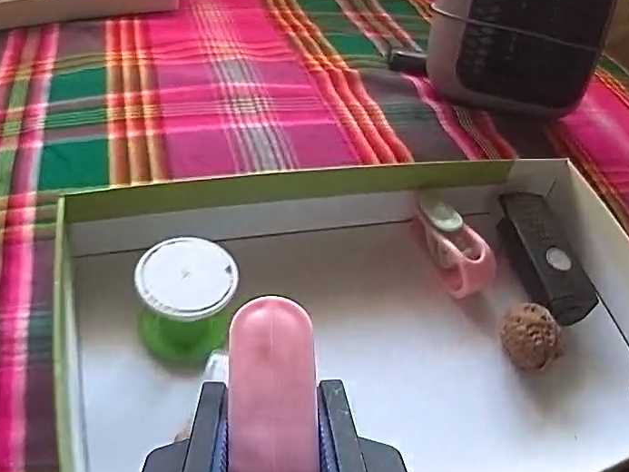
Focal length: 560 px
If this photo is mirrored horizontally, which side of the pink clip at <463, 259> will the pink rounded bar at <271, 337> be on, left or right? Right.
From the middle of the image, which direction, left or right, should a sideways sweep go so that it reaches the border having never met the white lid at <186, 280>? Right.
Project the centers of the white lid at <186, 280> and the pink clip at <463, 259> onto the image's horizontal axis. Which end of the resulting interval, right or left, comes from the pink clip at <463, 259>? Right.
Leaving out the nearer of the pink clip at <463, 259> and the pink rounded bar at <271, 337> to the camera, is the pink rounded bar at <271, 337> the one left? No.
